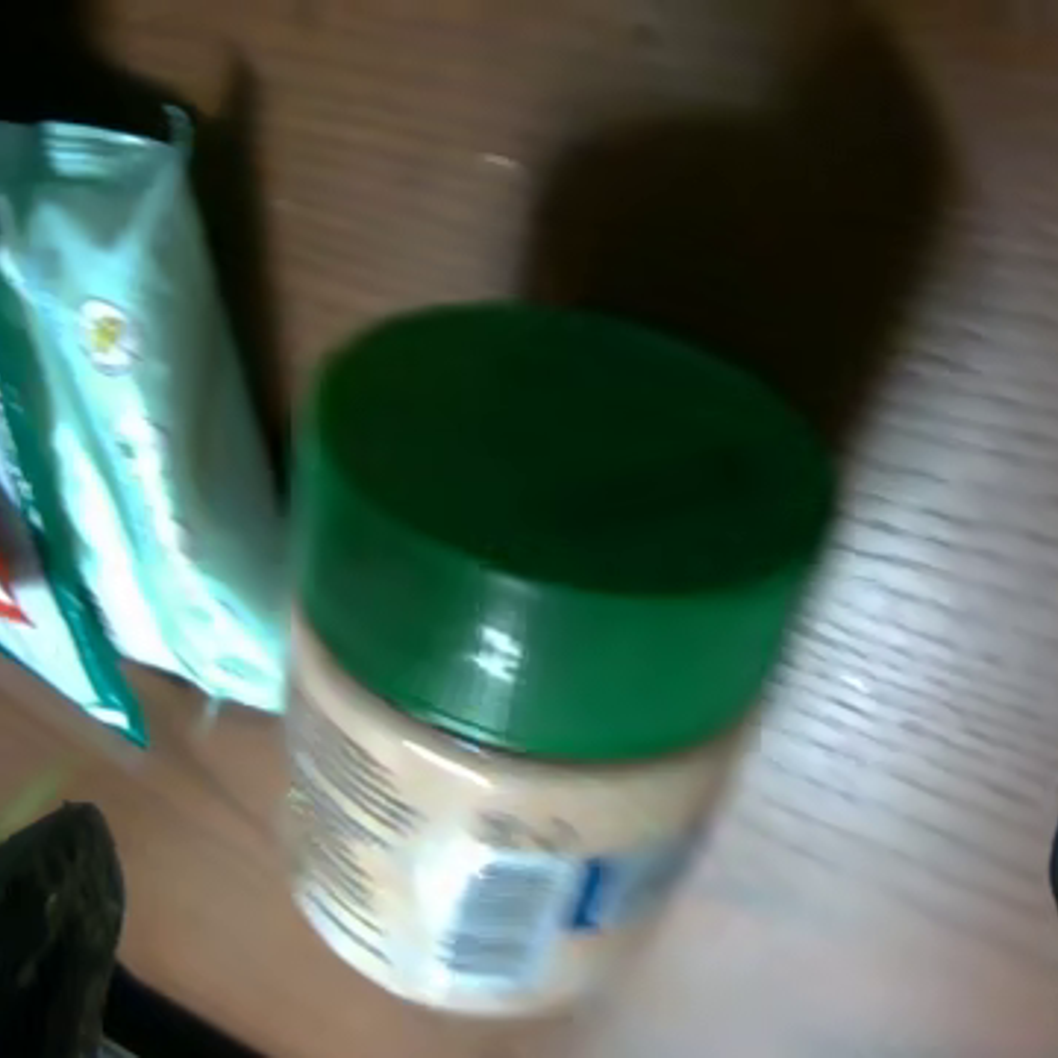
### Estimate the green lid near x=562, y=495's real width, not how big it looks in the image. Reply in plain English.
5.7 cm

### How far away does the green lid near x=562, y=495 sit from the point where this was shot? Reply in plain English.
Close to 10.3 cm.

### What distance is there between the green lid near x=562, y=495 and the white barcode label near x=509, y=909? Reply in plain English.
Looks like 5.3 cm.

